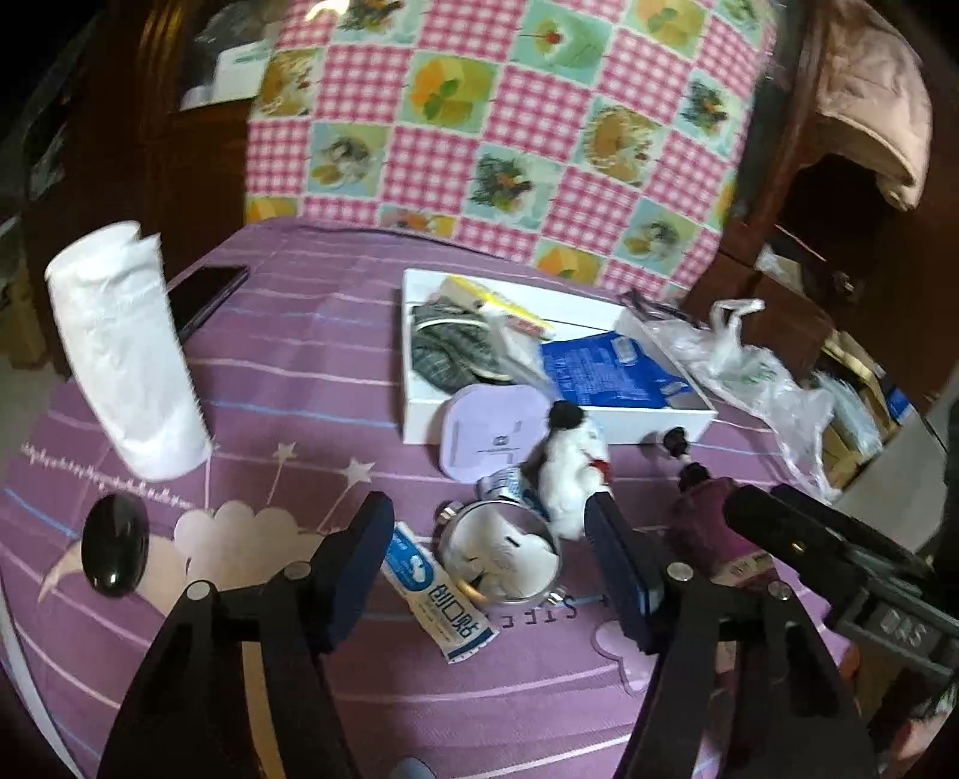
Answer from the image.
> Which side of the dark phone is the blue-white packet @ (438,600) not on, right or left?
left
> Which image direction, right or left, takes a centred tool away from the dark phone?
right
